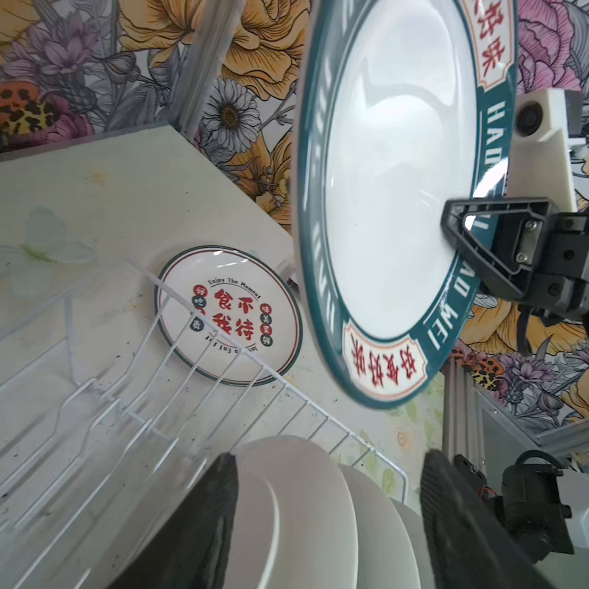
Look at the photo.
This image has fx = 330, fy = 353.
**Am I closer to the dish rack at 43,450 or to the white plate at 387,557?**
The white plate.

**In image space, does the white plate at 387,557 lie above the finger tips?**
No.

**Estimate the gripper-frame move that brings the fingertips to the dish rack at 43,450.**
23.2 cm left, then 14.8 cm down, then 12.6 cm forward.

